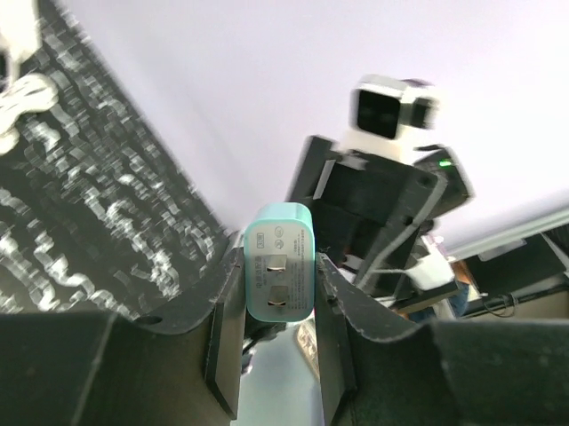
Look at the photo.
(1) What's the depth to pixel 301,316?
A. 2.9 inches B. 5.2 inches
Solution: B
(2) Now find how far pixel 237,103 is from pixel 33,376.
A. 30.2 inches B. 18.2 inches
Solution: A
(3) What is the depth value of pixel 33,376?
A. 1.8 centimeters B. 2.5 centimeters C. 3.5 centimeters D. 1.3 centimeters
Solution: C
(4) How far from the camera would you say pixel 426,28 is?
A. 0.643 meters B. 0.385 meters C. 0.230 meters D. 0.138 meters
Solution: A
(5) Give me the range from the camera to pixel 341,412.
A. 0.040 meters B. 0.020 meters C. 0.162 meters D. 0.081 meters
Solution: D
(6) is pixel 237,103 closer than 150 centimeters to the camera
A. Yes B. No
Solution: A
